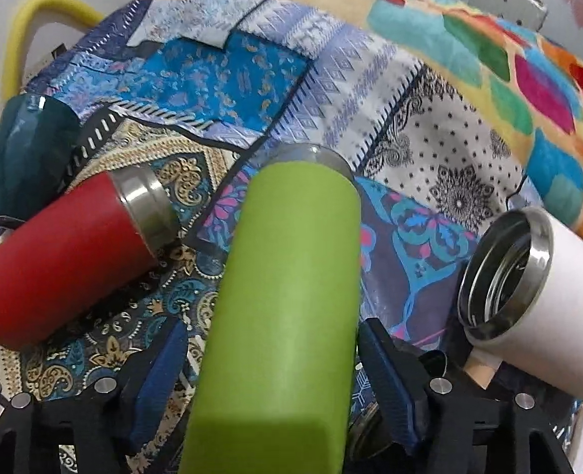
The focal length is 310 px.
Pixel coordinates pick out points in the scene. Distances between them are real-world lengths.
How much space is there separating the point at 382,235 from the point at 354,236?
0.221 feet

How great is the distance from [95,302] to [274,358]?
105 mm

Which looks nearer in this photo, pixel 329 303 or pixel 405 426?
pixel 405 426

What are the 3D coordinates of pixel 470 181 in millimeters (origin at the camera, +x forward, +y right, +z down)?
(347, 231, -72)

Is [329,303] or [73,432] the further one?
[329,303]

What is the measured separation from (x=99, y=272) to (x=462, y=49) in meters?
0.504

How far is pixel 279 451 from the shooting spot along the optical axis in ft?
0.258

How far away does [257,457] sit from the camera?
0.077m

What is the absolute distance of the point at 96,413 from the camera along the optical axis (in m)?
0.057

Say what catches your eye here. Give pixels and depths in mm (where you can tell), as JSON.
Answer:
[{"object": "white cup", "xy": [564, 306]}, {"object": "dark teal faceted cup", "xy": [28, 156], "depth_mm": 146}, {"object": "red cup", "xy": [62, 257], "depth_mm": 115}, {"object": "lime green cup", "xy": [280, 340], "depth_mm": 98}]

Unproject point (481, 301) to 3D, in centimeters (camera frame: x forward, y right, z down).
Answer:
(16.5, 12.0, 3.9)

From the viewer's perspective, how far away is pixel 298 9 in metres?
0.329

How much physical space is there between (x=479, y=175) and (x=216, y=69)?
365 mm

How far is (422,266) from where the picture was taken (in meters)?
0.185

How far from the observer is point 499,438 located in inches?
2.28

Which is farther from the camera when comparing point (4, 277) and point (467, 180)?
point (467, 180)

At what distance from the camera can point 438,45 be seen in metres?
0.333

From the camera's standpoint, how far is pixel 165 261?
174mm
